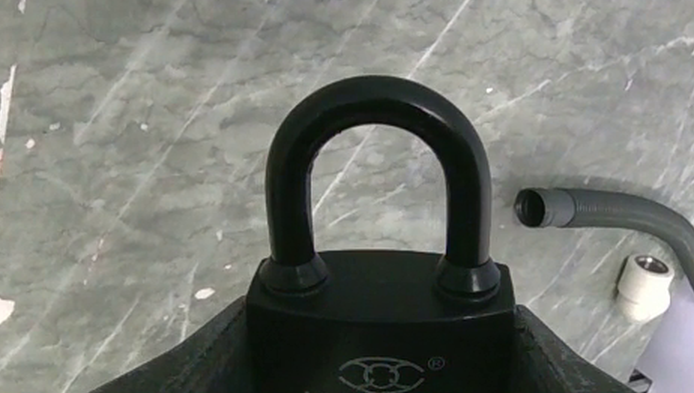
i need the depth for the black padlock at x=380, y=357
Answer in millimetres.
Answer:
About 122 millimetres.
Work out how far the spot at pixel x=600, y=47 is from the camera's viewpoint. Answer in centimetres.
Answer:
About 37.0 centimetres.
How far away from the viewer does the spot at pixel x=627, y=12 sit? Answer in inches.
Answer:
About 14.6 inches.
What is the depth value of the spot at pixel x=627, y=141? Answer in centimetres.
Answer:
About 43.2 centimetres.
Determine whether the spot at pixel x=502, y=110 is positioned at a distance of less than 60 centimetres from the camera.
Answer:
Yes.
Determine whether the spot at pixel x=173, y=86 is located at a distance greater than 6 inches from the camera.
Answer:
Yes.
